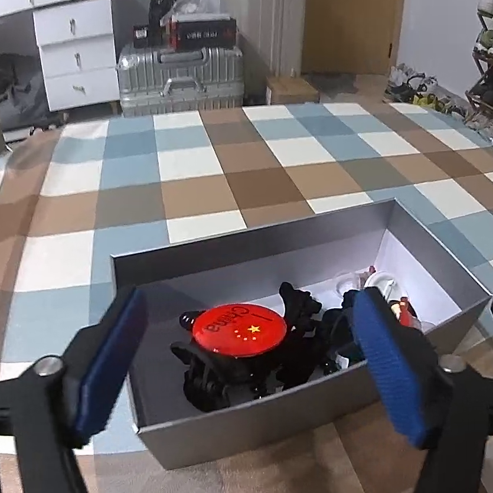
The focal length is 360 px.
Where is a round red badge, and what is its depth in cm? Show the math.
Pixel: (238, 330)
Edges: (190, 330), (286, 330)
Apparent span = 286 - 190 = 96 px
Actual span ≈ 4.3 cm
Depth = focal length · actual span / apparent span = 360 · 4.3 / 96 = 16.1 cm
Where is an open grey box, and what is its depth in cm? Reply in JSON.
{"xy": [297, 412], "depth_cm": 13.7}
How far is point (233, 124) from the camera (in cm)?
47.1
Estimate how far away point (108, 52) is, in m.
1.358
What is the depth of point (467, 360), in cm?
19.3
